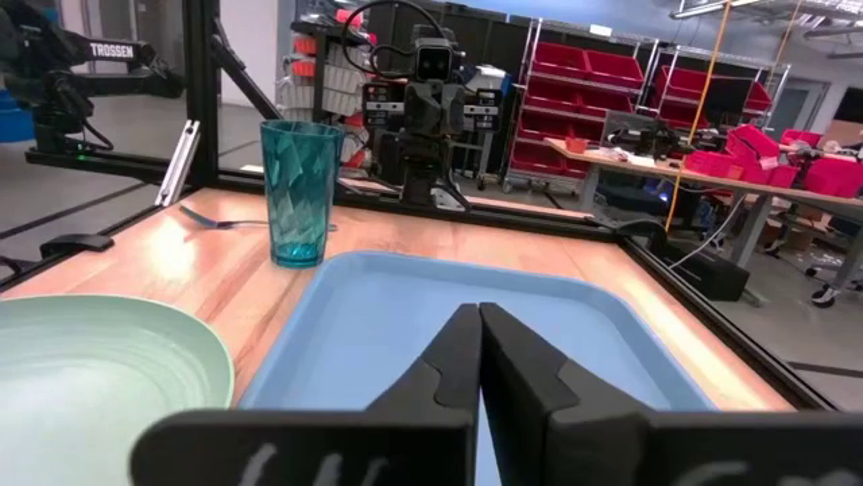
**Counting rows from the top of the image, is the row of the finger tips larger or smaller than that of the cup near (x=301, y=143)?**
Larger

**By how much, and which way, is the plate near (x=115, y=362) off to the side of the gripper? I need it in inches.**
Left 9.6 in

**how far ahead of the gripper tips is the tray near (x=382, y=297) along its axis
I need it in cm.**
Around 31.7 cm

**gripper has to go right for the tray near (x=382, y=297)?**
No

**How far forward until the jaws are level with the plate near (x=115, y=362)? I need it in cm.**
Around 16.9 cm

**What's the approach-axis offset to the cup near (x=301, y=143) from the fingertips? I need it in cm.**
Around 35.4 cm

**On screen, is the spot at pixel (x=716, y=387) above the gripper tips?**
No

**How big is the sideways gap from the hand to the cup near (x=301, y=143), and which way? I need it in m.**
Left 0.146 m

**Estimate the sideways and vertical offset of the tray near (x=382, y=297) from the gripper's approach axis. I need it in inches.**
Left 2.6 in, then down 6.3 in

